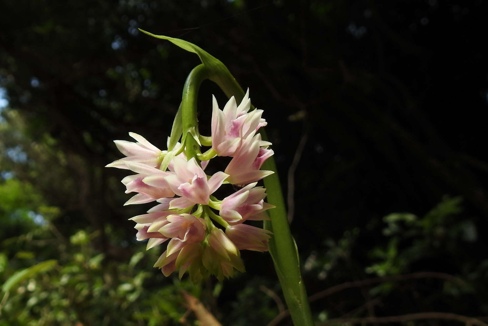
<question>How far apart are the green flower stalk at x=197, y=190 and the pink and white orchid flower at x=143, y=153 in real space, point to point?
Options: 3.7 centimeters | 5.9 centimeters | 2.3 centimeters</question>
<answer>3.7 centimeters</answer>
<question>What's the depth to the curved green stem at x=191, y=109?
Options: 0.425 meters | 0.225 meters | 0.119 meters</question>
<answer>0.225 meters</answer>
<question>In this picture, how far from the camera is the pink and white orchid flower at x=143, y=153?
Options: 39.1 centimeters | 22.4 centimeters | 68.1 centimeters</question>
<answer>22.4 centimeters</answer>
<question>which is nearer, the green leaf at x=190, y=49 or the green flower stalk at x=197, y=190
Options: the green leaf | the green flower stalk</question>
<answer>the green flower stalk</answer>
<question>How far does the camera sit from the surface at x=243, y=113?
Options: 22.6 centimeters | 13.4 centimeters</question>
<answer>22.6 centimeters</answer>
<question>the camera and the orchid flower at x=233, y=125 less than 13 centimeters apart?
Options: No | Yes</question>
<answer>No</answer>
